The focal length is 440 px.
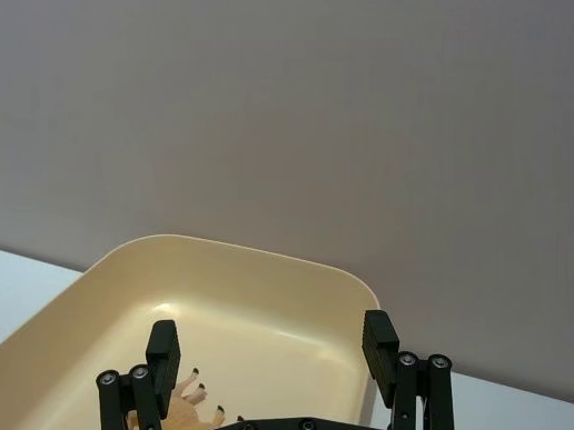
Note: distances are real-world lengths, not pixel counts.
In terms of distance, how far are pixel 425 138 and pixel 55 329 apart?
0.322 metres

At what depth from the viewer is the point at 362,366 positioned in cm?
37.2

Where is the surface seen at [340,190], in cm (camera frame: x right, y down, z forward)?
(4.2, -1.9, 34.9)

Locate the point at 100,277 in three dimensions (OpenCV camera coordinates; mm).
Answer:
(-168, 56, 384)

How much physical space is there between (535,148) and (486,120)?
3.6 centimetres

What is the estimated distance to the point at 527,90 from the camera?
27.9 centimetres

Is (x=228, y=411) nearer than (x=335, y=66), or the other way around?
(x=335, y=66)

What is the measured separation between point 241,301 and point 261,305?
0.82 inches

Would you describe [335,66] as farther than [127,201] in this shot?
No

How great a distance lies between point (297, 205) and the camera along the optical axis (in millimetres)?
367

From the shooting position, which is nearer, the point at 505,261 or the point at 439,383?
the point at 439,383

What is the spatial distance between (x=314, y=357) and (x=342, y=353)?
0.083 feet

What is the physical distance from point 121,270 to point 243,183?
145 millimetres

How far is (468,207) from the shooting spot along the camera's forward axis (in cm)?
32.4

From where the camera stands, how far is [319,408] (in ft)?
1.151

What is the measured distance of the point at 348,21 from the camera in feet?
0.948

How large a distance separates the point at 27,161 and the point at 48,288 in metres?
0.144

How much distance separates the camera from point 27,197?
1.533 feet

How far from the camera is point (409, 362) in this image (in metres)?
0.152

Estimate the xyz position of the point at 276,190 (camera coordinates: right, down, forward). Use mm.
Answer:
(-9, -20, 367)

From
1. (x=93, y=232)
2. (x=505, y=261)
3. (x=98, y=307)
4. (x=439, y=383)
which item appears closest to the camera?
(x=439, y=383)

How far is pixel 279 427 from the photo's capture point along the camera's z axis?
11.3cm

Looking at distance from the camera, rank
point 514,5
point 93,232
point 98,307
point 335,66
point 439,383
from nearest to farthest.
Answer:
point 439,383 < point 514,5 < point 335,66 < point 98,307 < point 93,232
